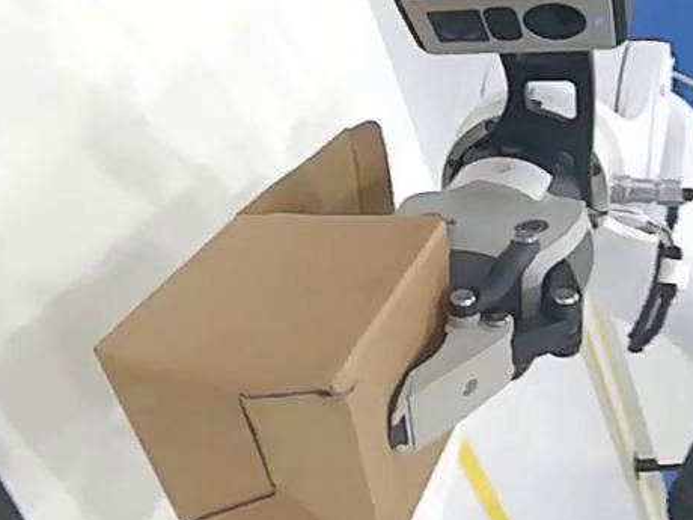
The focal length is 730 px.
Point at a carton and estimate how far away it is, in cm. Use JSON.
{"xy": [274, 354], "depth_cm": 18.6}
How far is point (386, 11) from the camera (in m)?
2.179
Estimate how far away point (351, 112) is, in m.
0.528
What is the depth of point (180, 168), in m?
0.357
